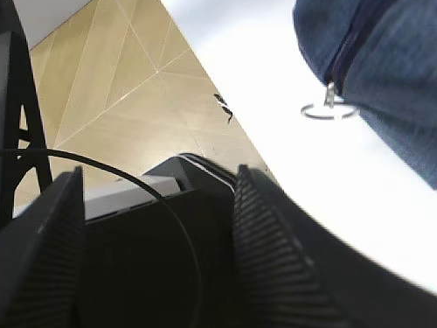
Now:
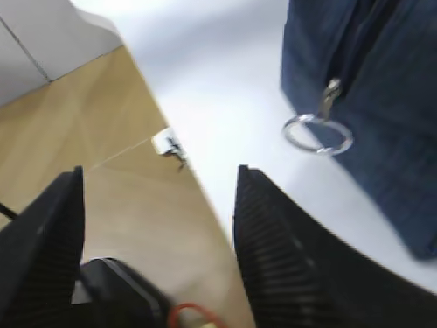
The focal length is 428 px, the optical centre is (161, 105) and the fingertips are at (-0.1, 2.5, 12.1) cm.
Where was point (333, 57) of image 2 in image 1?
[327, 69]
